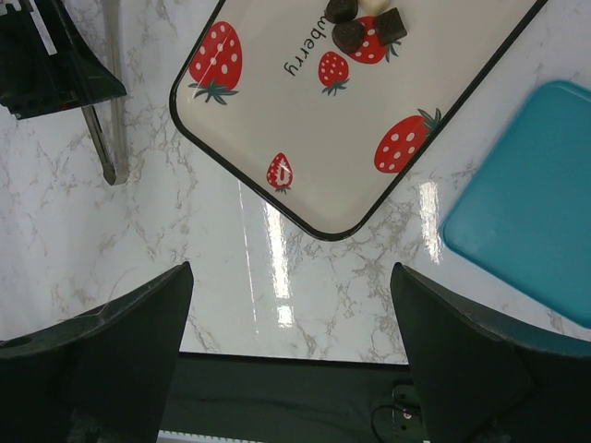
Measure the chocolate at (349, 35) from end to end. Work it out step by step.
True size: about 3.1 cm
Endpoints: (337, 24), (360, 46)
Apparent size = sqrt((360 - 337)^2 + (46 - 24)^2) = 32 px
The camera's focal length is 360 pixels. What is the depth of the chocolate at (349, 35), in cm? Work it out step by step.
Distance from the camera = focal length * true size / apparent size = 360 * 3.1 / 32 = 34.9 cm
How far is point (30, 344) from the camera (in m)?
0.07
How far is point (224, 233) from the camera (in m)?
0.44
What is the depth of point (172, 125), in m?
0.43
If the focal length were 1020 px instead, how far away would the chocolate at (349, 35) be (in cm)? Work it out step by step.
Distance from the camera = focal length * true size / apparent size = 1020 * 3.1 / 32 = 98.8 cm
